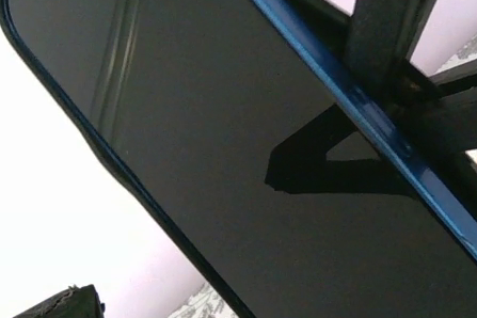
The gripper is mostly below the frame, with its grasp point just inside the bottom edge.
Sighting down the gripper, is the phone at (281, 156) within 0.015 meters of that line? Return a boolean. False
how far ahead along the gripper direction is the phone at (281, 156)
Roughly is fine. 2 centimeters.
